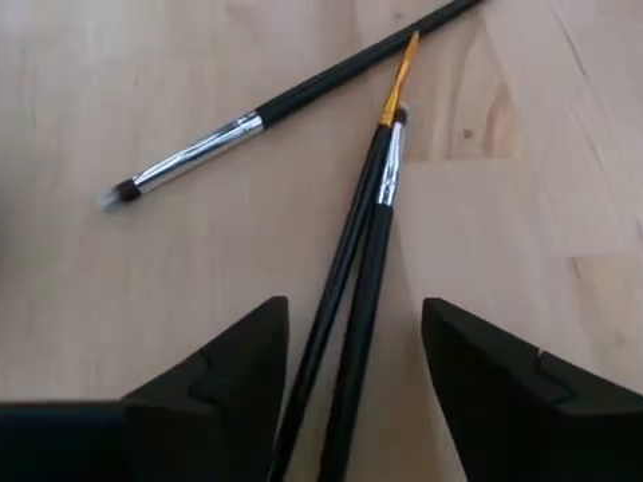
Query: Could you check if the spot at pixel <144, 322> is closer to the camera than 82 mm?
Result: no
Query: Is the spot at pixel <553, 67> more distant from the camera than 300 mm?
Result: no
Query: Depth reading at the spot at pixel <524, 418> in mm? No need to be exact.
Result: 63 mm
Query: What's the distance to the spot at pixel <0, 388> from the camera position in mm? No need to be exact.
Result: 102 mm
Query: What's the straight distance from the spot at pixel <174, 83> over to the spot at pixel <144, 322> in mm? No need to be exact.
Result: 76 mm
